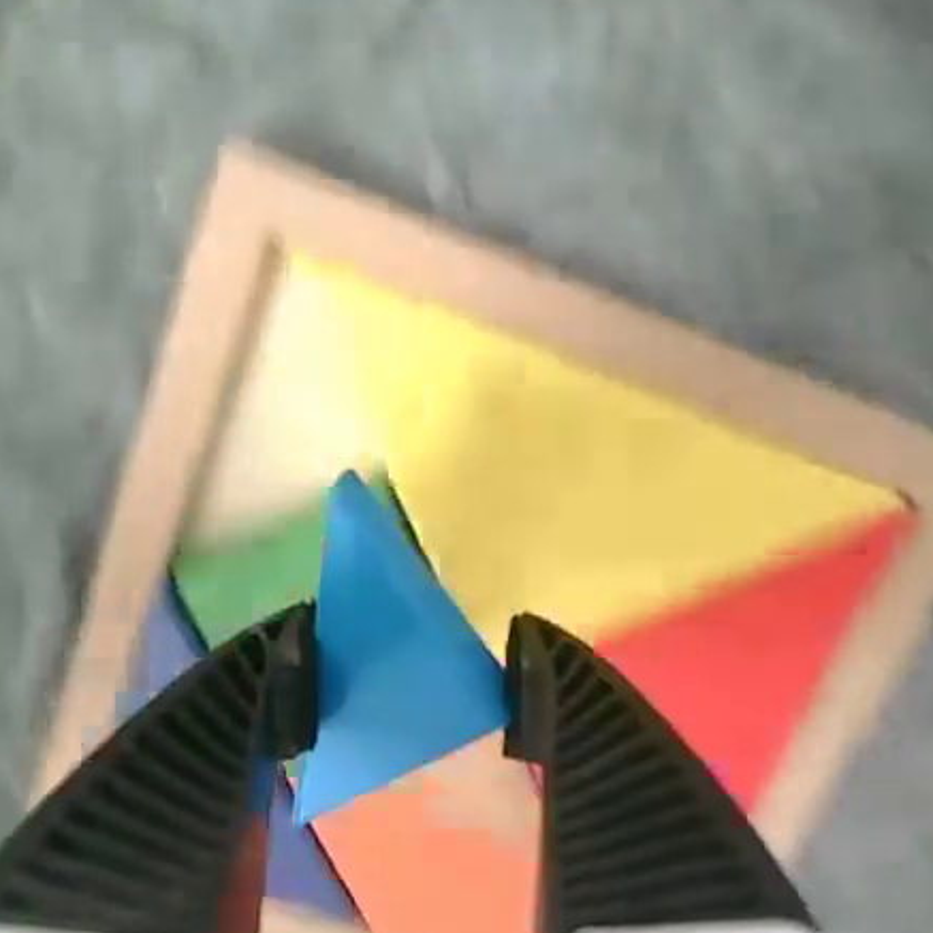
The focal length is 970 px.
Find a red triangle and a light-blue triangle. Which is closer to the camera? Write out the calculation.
Red triangle: pixel (733, 662), depth ~ 14.9 cm
Light-blue triangle: pixel (410, 684), depth ~ 11.9 cm
Depths: 11.9 < 14.9
Closer: light-blue triangle
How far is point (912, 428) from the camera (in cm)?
13.9
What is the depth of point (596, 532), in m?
0.14
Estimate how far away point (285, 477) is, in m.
0.15
